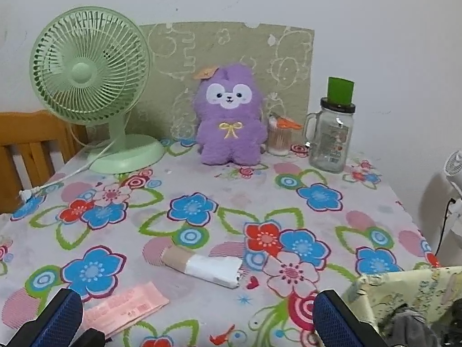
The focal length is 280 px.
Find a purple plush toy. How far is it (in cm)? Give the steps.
Pixel: (227, 101)
Endpoints: (199, 118), (261, 113)
Size in the image = sqrt((261 - 199)^2 + (118 - 113)^2) = 62 px
True size ≈ 12.5 cm
Distance from the camera = focal length * true size / size in the image = 280 * 12.5 / 62 = 56.5 cm
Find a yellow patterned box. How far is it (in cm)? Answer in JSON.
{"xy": [401, 287], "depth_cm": 17.8}
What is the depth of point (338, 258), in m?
0.330
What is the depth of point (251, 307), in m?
0.281
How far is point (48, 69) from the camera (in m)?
0.382
